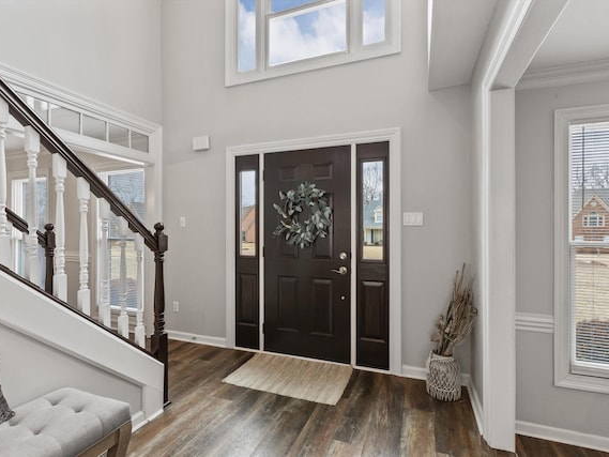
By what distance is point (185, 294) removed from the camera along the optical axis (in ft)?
12.3

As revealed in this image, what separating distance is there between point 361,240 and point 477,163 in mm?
1129

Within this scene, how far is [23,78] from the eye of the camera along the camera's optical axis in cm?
254

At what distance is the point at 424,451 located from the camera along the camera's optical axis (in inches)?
75.9

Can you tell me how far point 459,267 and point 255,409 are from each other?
193 centimetres

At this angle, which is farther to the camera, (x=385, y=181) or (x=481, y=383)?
(x=385, y=181)

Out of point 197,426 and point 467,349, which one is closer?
point 197,426

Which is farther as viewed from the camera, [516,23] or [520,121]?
[520,121]

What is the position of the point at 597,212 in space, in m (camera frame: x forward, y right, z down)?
(2.03, 1.76, -0.10)

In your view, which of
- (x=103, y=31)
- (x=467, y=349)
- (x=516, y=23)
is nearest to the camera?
(x=516, y=23)

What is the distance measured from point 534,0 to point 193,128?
3221 mm

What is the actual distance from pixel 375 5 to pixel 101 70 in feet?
8.68

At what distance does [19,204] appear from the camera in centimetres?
498

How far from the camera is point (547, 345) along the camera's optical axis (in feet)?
6.90

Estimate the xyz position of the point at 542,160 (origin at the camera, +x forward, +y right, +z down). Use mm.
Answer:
(2111, 1486, -429)

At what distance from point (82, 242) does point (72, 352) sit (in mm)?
603

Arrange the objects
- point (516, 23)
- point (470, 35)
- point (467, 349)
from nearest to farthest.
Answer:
point (516, 23) → point (470, 35) → point (467, 349)

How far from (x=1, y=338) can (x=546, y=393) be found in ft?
9.83

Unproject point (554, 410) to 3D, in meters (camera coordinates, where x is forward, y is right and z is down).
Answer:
(2.07, 1.54, 1.12)

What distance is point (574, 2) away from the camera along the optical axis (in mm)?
1524

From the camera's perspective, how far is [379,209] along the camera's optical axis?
2.99m

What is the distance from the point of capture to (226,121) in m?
3.54

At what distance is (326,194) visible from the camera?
315 cm
